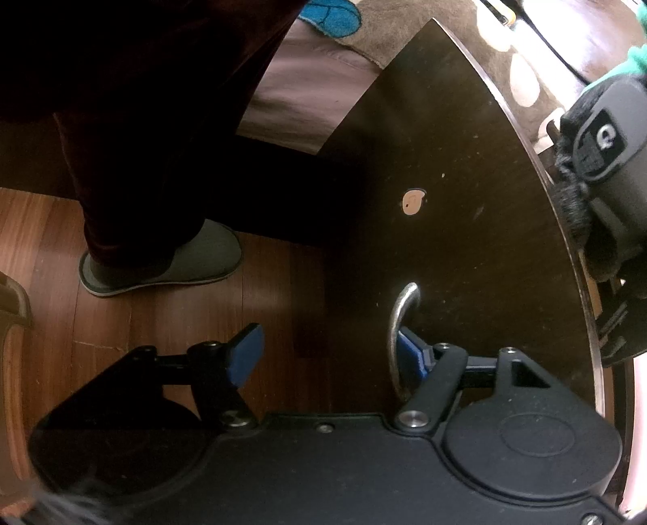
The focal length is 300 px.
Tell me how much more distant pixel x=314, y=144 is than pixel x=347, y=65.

10.4 centimetres.

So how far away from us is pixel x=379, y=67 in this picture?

27.7 centimetres.

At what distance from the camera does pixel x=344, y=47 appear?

25.3 centimetres.

